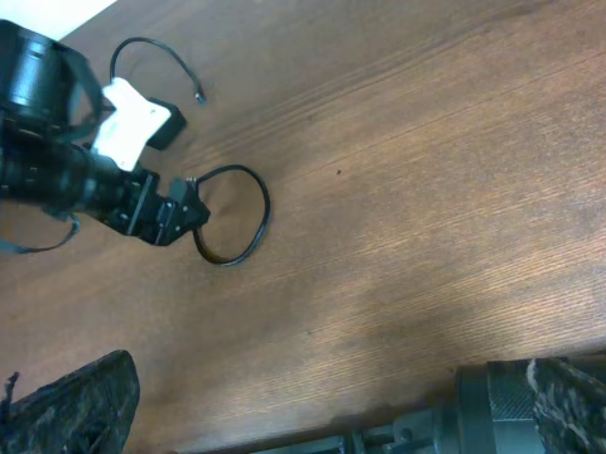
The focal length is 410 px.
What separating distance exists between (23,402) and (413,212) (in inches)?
13.37

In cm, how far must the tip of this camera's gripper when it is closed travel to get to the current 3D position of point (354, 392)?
28.3

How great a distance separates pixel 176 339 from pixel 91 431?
1.316ft

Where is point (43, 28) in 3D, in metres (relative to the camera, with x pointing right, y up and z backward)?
(-0.467, 0.360, -0.778)

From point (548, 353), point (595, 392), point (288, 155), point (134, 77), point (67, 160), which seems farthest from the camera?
point (134, 77)

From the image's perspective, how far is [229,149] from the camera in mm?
509

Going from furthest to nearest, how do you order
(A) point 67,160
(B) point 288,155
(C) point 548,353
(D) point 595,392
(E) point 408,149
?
(B) point 288,155 → (E) point 408,149 → (A) point 67,160 → (C) point 548,353 → (D) point 595,392

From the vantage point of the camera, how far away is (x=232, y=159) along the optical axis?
0.501m

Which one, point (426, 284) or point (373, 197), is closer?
point (426, 284)

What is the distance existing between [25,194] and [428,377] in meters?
0.338

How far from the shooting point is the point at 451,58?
0.399m

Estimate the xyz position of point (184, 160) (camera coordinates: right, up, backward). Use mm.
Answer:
(-150, 85, -540)

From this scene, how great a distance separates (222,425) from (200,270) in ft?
0.541

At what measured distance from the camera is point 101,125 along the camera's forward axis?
37.6 centimetres

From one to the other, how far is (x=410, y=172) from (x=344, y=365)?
190 mm

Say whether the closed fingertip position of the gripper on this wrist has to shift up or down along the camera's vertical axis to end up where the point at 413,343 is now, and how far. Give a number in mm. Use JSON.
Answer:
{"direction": "down", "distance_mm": 64}

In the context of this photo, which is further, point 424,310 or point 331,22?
point 331,22

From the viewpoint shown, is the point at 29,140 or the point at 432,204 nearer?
the point at 29,140

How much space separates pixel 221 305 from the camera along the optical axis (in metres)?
0.447

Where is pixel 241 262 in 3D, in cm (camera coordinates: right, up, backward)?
(-6.5, -3.9, -45.0)

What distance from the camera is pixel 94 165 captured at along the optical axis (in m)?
0.358

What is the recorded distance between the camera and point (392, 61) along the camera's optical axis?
433 mm

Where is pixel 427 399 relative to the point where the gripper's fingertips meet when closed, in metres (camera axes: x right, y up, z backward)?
(0.093, -0.105, -0.229)

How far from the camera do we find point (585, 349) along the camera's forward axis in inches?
11.07

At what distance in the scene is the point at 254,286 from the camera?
0.434 meters

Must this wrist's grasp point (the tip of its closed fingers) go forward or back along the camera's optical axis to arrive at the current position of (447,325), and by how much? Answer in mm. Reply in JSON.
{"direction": "forward", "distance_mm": 237}

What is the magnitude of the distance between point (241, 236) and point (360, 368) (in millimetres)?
194
